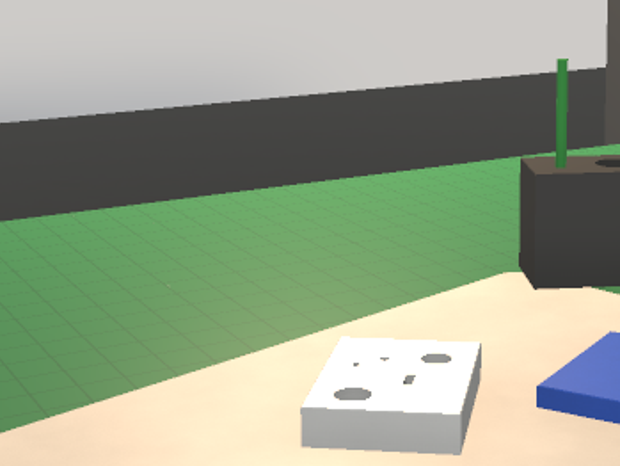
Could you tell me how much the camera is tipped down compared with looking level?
Approx. 15 degrees.

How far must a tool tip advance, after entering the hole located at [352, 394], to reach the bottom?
Approx. 6 mm.

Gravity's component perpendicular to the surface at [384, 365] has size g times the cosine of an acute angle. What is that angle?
Approx. 0 degrees.

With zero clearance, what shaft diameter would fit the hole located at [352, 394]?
Approx. 17 mm.

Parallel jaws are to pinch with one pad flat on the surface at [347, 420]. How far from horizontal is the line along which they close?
Approx. 0 degrees.

